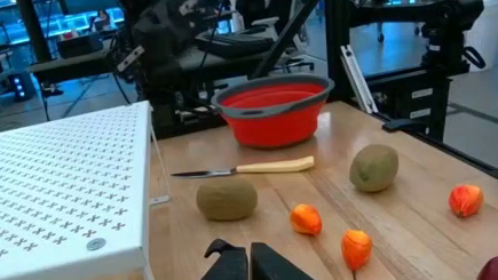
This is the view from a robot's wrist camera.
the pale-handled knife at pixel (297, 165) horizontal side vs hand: Right
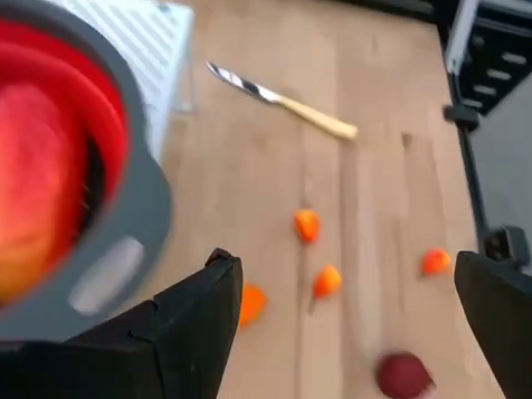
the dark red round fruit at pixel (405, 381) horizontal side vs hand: Right
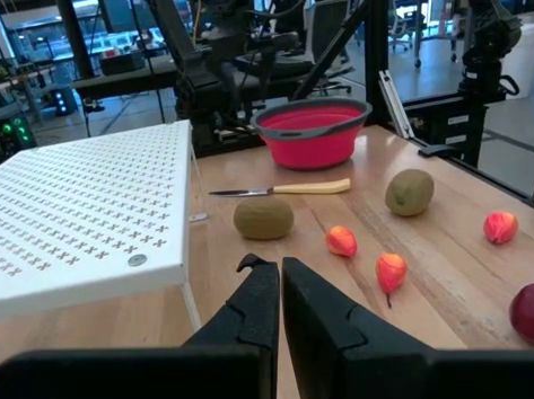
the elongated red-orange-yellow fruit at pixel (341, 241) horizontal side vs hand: Right
